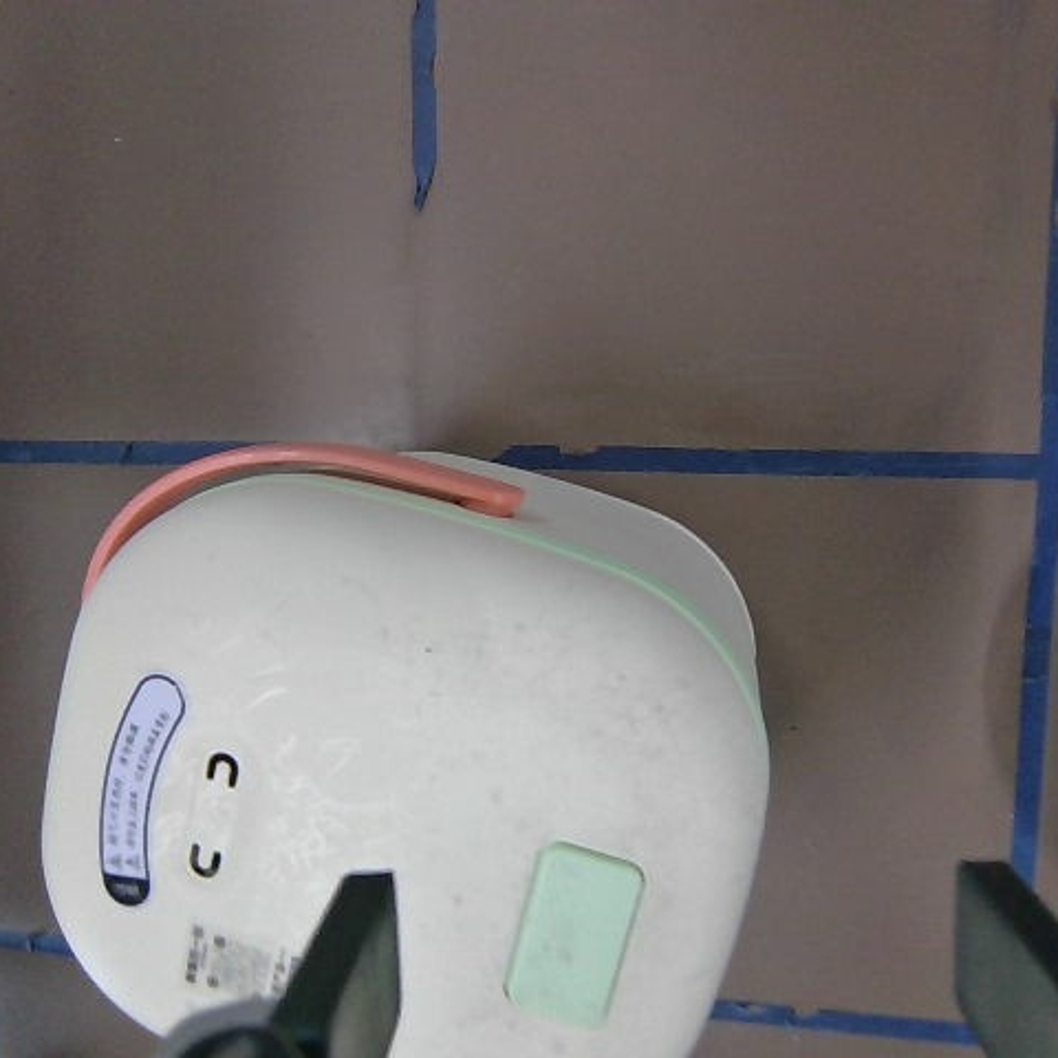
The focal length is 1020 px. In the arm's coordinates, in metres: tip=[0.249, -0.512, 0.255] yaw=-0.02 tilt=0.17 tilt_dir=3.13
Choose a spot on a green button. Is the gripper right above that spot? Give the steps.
Green button: pixel (578, 915)
Where the gripper would land: (705, 744)
Error right in the image ≈ -0.030 m
Error up in the image ≈ -0.042 m
Image right, in the arm's axes = (cos(yaw), sin(yaw)) = (cos(-0.02), sin(-0.02)) = (1.000, -0.020)
Image up, in the arm's axes = (-sin(yaw), cos(yaw)) = (0.020, 1.000)
Move = error right * image right + error up * image up = -0.030 * (1.000, -0.020) + (-0.042) * (0.020, 1.000) = (-0.031, -0.041) m
Target = tip + move = (0.249, -0.512) + (-0.031, -0.041) = (0.218, -0.553) m
Distance to move = sqrt((-0.031)^2 + (-0.041)^2) = 0.051 m
Lined up (within 0.02 m)? 0.051 >= 0.02, so no
